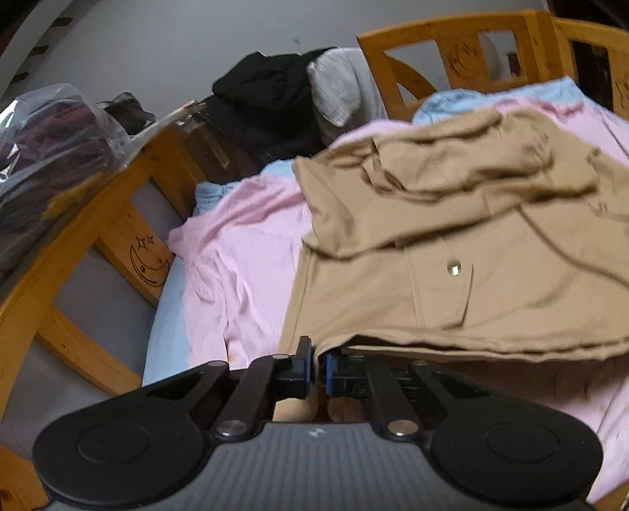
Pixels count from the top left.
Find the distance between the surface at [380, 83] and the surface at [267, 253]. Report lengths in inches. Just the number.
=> 18.6
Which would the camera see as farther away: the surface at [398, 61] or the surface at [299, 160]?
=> surface at [398, 61]
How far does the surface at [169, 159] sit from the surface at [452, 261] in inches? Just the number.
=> 23.5
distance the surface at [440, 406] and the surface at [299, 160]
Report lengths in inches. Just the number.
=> 16.5
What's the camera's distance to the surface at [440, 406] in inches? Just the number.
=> 2.6
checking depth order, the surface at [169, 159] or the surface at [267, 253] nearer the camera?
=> surface at [267, 253]
